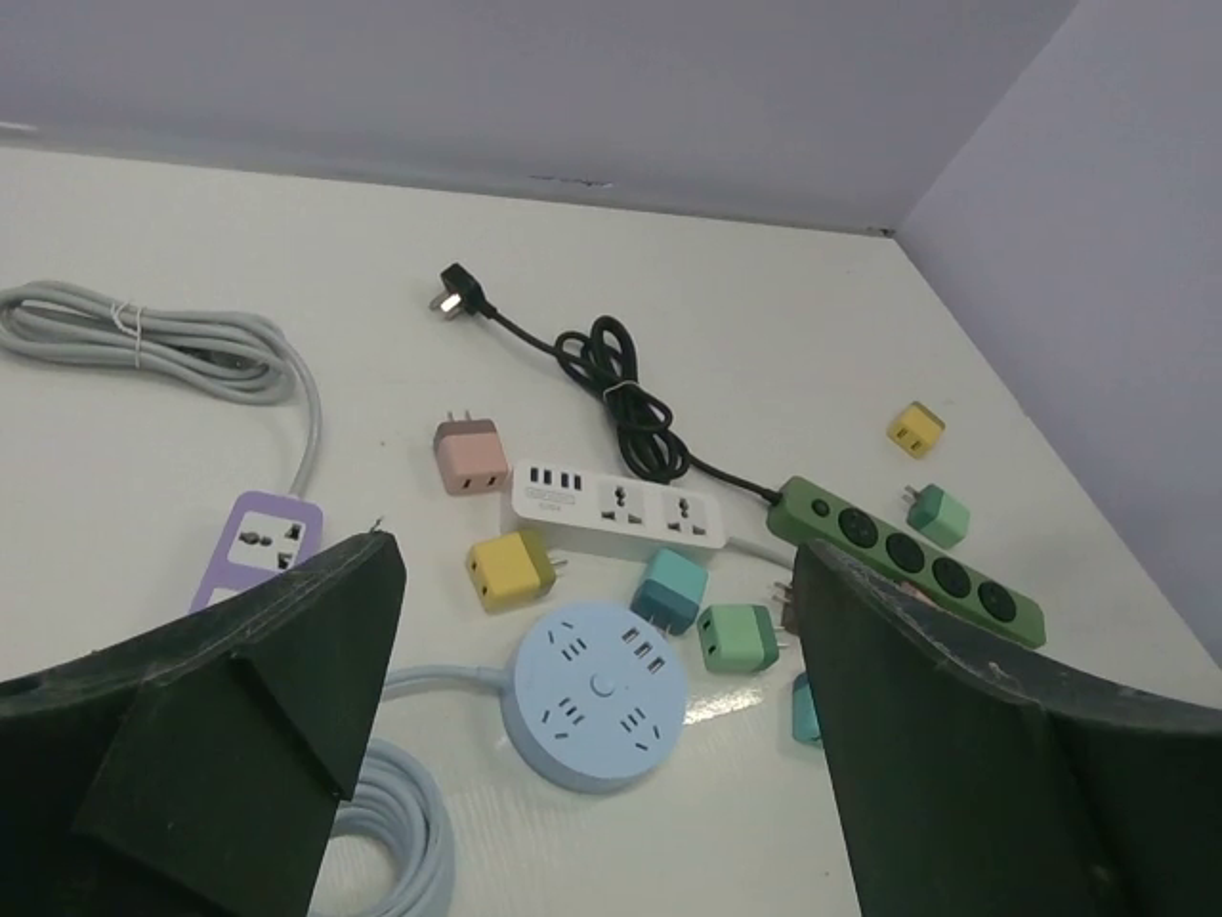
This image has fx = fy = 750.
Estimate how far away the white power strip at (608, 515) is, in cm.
53.4
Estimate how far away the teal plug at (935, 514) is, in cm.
64.4
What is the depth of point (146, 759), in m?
0.07
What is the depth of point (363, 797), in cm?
35.5
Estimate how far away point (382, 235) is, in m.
0.64
